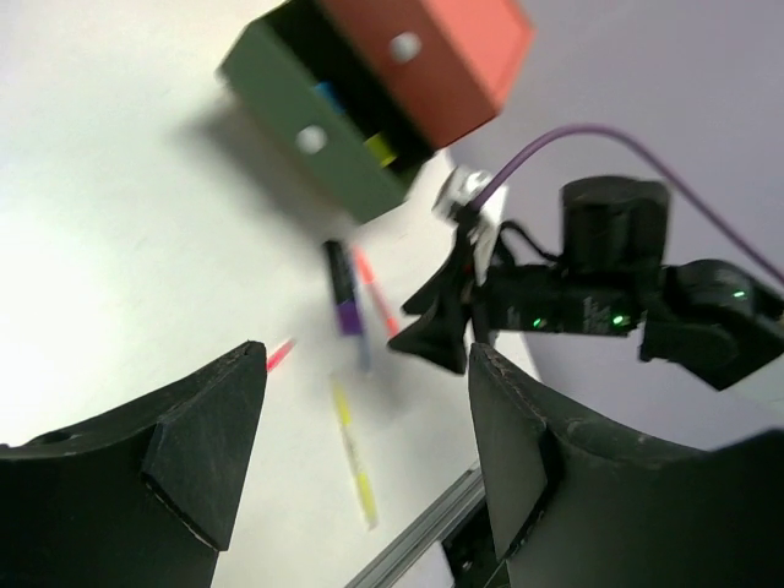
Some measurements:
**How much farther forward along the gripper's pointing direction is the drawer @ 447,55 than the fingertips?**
0.329 metres

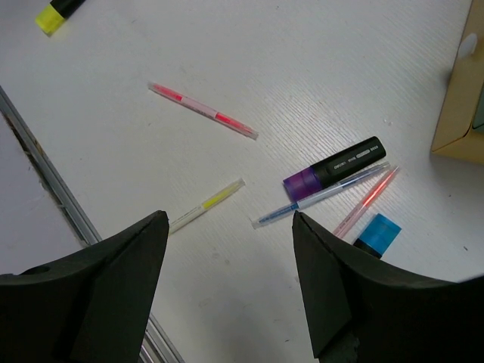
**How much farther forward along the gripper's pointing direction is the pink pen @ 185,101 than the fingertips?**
0.217 metres

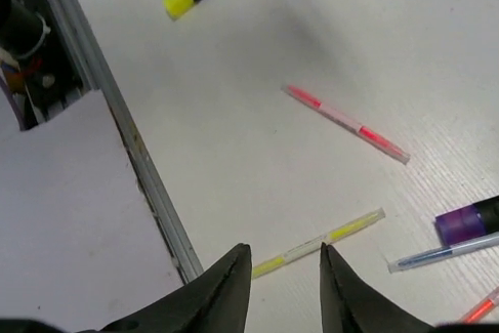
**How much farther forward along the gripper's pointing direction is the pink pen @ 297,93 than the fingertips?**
0.271 metres

